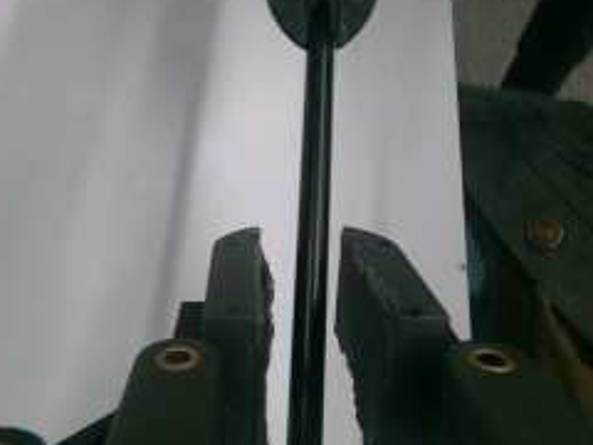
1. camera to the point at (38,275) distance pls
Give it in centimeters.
I'd estimate 17.1 centimeters.
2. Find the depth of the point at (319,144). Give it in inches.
Around 3.7 inches.
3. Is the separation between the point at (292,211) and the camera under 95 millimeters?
No.
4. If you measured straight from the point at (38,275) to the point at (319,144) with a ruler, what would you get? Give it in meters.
I get 0.122 meters.
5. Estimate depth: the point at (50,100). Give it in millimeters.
Its depth is about 194 millimeters.
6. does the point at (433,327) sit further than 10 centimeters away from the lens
No.
